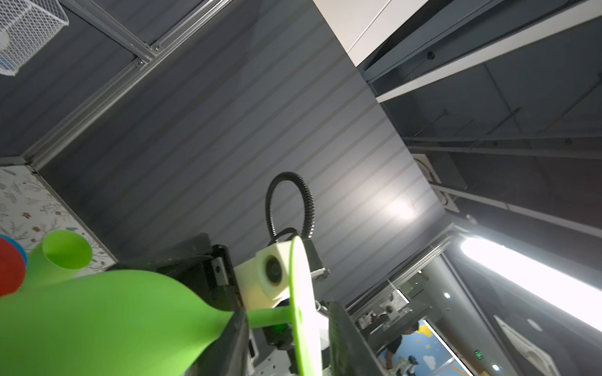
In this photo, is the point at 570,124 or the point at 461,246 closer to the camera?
the point at 461,246

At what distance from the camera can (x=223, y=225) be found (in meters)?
0.785

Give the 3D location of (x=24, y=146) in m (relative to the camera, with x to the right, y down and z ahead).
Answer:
(-0.779, -0.110, 0.631)

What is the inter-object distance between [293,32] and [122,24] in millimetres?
447

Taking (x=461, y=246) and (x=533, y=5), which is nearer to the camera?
(x=461, y=246)

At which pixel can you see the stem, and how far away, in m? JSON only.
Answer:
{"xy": [270, 317], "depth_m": 0.116}

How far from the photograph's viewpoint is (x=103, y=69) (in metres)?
0.603

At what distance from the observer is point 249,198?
2.563 feet

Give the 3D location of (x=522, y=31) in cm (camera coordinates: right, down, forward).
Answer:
(122.4, -81.5, 138.0)

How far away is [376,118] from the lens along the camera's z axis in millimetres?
787

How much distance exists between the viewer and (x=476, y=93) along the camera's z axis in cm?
279.8

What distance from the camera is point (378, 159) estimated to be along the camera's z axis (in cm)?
81.1

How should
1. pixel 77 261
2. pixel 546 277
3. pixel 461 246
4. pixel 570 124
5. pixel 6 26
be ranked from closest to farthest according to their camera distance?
1. pixel 6 26
2. pixel 77 261
3. pixel 546 277
4. pixel 461 246
5. pixel 570 124

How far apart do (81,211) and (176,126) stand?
0.396m

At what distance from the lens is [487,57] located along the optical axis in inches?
64.26

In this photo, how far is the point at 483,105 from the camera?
279.7cm

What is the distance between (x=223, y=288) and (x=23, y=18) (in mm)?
379

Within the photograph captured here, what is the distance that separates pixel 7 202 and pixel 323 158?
32.19 inches
